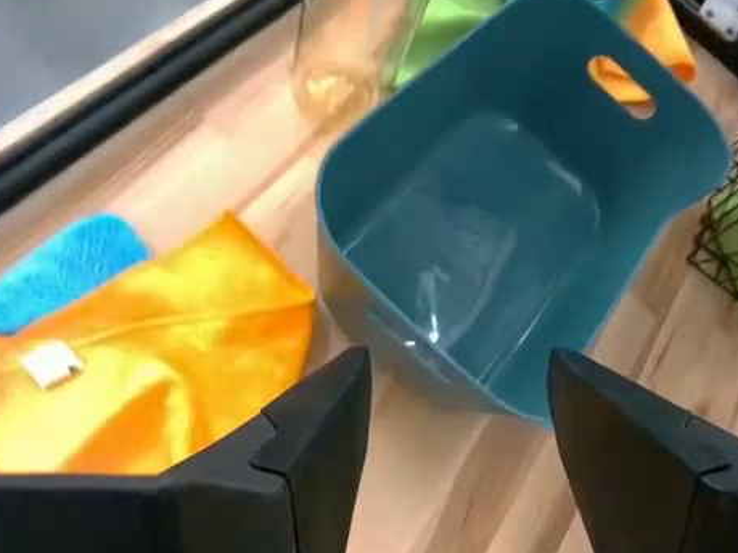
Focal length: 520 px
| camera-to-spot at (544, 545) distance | 34.4 centimetres |
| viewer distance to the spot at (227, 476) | 5.9 centimetres |
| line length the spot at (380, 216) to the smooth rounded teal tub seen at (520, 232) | 11.8 centimetres |
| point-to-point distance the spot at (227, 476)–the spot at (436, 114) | 33.3 centimetres |
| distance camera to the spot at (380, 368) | 35.5 centimetres |
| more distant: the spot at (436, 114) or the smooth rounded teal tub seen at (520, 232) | the smooth rounded teal tub seen at (520, 232) |
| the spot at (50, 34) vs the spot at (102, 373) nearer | the spot at (102, 373) |
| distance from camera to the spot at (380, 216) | 38.8 centimetres |
